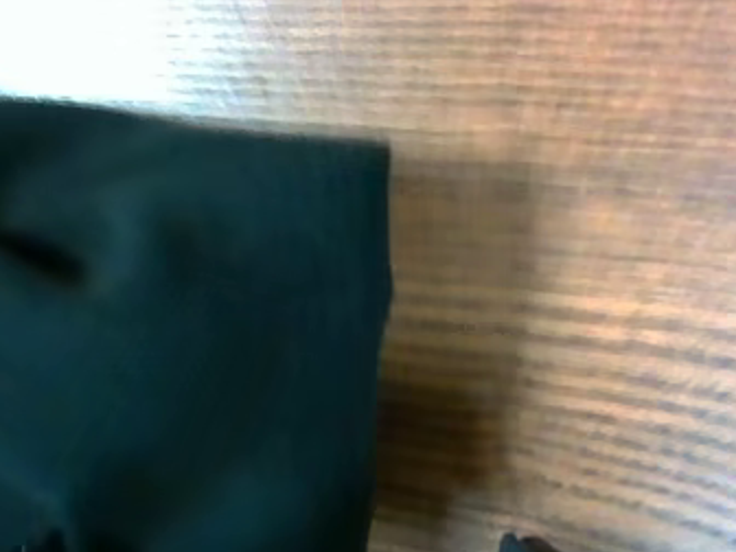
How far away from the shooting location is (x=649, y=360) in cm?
9.7

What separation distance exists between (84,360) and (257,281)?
0.030 metres

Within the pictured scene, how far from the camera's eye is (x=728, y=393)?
0.314 ft

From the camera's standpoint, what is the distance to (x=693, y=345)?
0.096 meters

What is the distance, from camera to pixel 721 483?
9.7 centimetres

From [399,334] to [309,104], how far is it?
0.035 m

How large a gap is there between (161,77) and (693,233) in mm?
78

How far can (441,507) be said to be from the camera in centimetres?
10.6

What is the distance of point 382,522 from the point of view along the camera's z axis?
10.8cm

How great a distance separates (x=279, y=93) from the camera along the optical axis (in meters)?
0.103

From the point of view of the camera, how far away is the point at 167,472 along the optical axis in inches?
4.12

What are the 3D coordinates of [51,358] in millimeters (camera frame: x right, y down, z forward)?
(-50, 13, 107)

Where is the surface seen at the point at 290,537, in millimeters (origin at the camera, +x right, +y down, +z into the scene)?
(-12, 39, 104)

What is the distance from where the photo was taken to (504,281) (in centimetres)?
10.0

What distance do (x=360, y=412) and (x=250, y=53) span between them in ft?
0.179

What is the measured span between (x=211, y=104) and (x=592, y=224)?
57 millimetres

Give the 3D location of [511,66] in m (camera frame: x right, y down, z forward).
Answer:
(0.018, -0.027, 0.096)
